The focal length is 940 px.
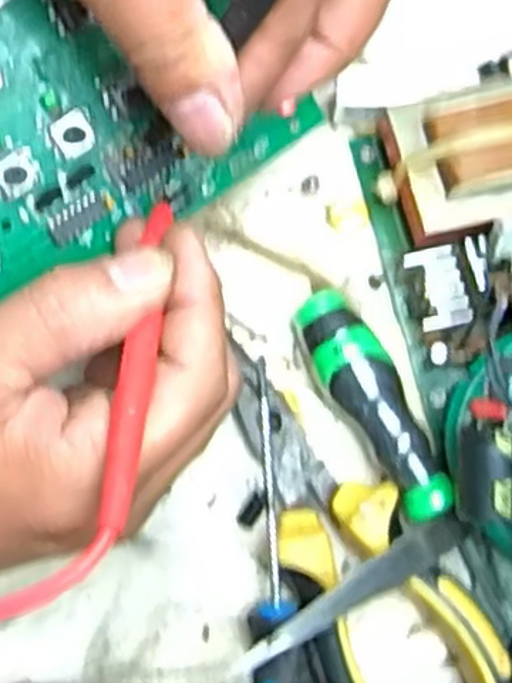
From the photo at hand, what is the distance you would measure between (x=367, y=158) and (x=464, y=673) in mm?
175

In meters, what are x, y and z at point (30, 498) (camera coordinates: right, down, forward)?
(-0.057, 0.039, 0.235)

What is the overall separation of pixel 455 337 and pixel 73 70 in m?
0.152

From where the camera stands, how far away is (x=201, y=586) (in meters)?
0.303

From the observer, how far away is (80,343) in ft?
0.802

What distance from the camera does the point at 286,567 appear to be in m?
0.295

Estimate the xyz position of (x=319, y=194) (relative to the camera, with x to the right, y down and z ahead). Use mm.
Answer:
(22, -55, 349)

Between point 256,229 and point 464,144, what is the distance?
0.074 metres

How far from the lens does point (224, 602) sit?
303 mm

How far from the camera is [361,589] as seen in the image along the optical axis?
28.3 cm

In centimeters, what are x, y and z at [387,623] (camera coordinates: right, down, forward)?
(4.0, 8.9, 31.3)

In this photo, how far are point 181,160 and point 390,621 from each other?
0.526 feet

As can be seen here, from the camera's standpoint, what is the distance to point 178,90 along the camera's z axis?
231mm

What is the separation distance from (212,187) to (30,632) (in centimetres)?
15.0

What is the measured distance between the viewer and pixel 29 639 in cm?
29.1

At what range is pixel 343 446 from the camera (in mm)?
317

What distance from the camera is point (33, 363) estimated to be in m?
0.244
